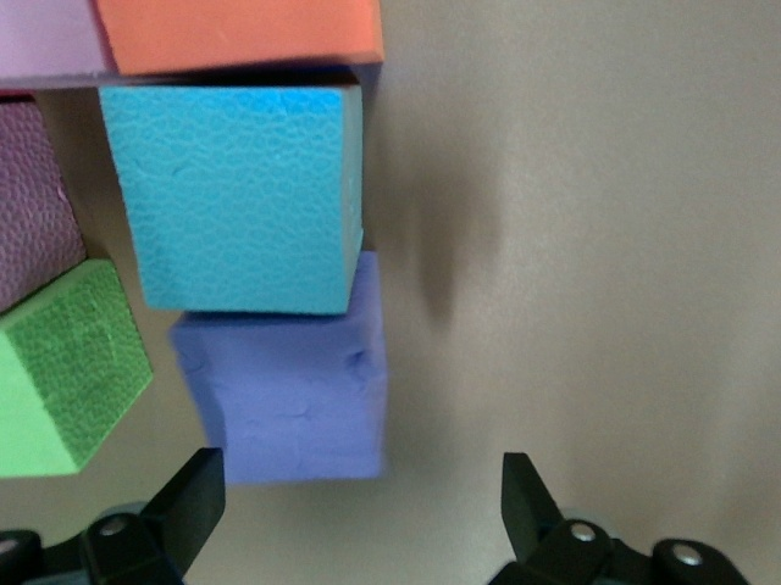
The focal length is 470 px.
1. Current distance from fingertips to the cyan foam cube near (233, 202) in inches? Round it. Just the number.
4
2. Compute the distance between the fingertips and the green foam cube near (61, 372). In inches, please. Round it. Just the number.
4
3. Need the left-right offset of the matte purple foam cube near (287, 395) wrt the fingertips. In inches, please. Round it.
left 1
